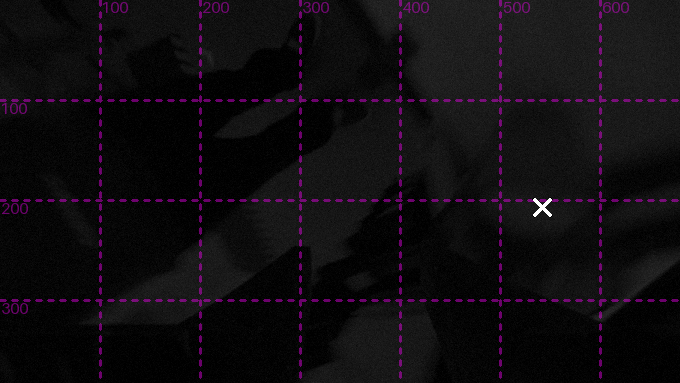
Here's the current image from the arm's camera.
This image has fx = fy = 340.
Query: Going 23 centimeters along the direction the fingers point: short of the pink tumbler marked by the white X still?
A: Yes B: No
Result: B
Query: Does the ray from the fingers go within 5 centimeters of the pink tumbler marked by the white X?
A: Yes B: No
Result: B
